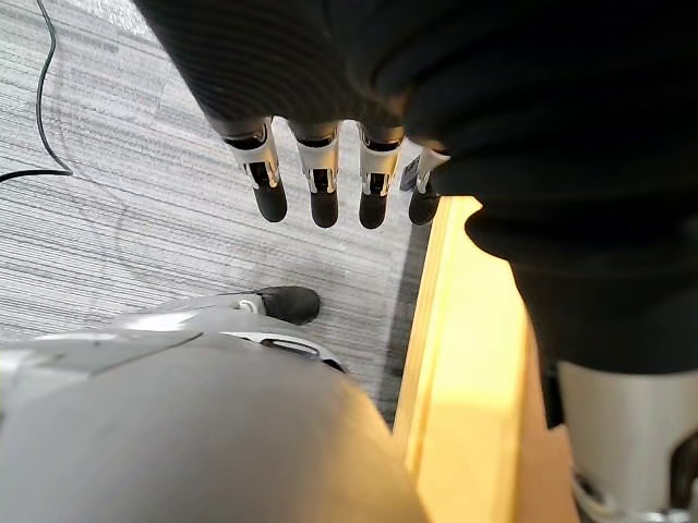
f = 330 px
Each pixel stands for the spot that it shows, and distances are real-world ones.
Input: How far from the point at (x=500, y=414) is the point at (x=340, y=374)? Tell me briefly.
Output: Around 15.0 in.
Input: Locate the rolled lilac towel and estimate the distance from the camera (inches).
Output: I don't see a rolled lilac towel.
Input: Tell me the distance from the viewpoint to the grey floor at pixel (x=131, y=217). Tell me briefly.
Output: Somewhere near 20.8 in.
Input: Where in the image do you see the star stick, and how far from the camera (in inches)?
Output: No star stick in view, so I can't say.
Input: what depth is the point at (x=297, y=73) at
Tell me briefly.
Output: Close to 2.9 in.
